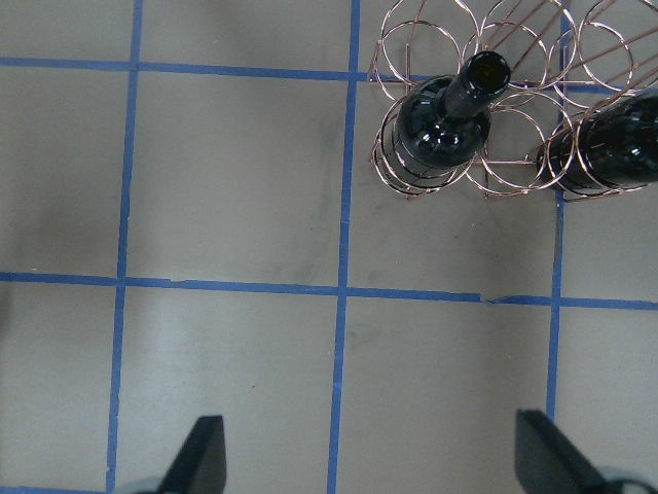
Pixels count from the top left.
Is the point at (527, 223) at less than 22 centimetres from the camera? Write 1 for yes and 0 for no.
0
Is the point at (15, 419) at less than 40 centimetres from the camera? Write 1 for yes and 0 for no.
0
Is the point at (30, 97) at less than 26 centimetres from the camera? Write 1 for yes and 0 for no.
0
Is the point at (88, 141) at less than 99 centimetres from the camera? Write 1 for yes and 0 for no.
1
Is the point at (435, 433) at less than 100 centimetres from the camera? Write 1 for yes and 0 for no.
1
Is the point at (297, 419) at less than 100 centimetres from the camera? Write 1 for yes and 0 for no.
1
